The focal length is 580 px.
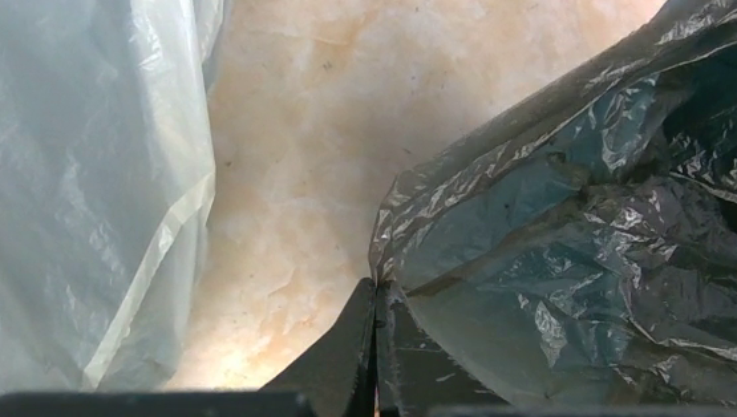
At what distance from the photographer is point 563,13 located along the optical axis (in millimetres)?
486

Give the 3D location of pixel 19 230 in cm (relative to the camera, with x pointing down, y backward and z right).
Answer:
(0.8, -20.3, -12.3)

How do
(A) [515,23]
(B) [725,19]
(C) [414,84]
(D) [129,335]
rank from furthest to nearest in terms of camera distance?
(A) [515,23] → (C) [414,84] → (D) [129,335] → (B) [725,19]

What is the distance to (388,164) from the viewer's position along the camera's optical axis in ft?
1.39

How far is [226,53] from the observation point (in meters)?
0.40

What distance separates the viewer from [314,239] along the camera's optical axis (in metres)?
0.40

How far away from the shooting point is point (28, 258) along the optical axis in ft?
0.68

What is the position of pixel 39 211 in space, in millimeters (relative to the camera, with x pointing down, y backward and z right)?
(1, -208, -119)

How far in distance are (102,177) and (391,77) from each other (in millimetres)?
254

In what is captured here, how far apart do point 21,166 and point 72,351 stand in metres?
0.08

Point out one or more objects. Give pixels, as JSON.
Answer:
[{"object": "film there", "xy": [376, 296]}]

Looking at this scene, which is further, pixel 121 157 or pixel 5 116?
pixel 121 157

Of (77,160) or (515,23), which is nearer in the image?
(77,160)

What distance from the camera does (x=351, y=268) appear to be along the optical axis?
1.343ft

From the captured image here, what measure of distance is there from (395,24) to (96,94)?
27.1 cm

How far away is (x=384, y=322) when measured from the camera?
0.11 m

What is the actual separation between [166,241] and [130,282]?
0.077ft

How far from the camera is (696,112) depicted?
225 millimetres
